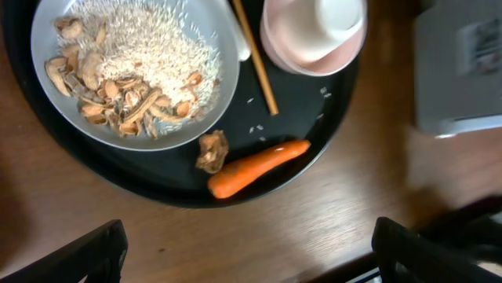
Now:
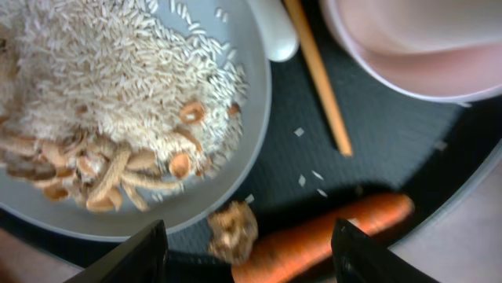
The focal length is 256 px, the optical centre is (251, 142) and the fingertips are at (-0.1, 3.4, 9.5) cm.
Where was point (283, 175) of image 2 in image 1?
[241, 128]
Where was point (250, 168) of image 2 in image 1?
[224, 114]
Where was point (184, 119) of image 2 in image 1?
[190, 82]
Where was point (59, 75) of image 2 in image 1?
[130, 44]
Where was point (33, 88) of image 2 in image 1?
[113, 49]
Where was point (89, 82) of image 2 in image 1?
[145, 51]
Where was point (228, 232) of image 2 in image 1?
[210, 151]
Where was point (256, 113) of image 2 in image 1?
[228, 85]
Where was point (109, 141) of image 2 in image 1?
[147, 85]
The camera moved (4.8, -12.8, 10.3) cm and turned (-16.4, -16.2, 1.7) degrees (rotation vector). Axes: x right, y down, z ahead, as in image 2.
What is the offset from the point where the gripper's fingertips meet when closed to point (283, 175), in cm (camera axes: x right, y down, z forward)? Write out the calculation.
Same point in image 1: (241, 128)
Lens distortion: small
With the camera's turn undone = (241, 128) rotated by (16.4, 16.2, -1.7) degrees = (315, 48)
Parallax in y = 48 - 175 = -127 px
Pixels from centre = 48 - 142 = -94 px
Depth = (focal length * move down - pixels from centre * move ahead) / parallax = (256 * (-12.8) - (-94) * 10.3) / (-127) = (-3276.8 - (-968.2)) / (-127) = -2308.6 / (-127) = 18.2 cm
Right of the camera = (x - centre x) * depth / focal length = (283 - 251) * 18.2 / 256 = 2.3 cm
Down from the camera = (y - centre y) * depth / focal length = (175 - 142) * 18.2 / 256 = 2.3 cm
Offset = (right, down, depth) - fingertips = (2.3, 2.3, 18.2) - (-0.1, 3.4, 9.5) = (2.4, -1.1, 8.7) cm
If I closed now, would that point be between the fingertips? no
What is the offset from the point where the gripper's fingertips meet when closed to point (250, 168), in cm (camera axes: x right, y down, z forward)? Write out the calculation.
Same point in image 1: (224, 114)
Lens distortion: small
With the camera's turn undone = (224, 114) rotated by (16.4, 16.2, -1.7) degrees = (296, 34)
Parallax in y = 34 - 168 = -134 px
Pixels from centre = 34 - 142 = -108 px
Depth = (focal length * move down - pixels from centre * move ahead) / parallax = (256 * (-12.8) - (-108) * 10.3) / (-134) = (-3276.8 - (-1112.4)) / (-134) = -2164.4 / (-134) = 16.2 cm
Right of the camera = (x - centre x) * depth / focal length = (250 - 251) * 16.2 / 256 = -0.1 cm
Down from the camera = (y - centre y) * depth / focal length = (168 - 142) * 16.2 / 256 = 1.6 cm
Offset = (right, down, depth) - fingertips = (-0.1, 1.6, 16.2) - (-0.1, 3.4, 9.5) = (0.0, -1.8, 6.7) cm
If I closed now, would that point be between the fingertips? no
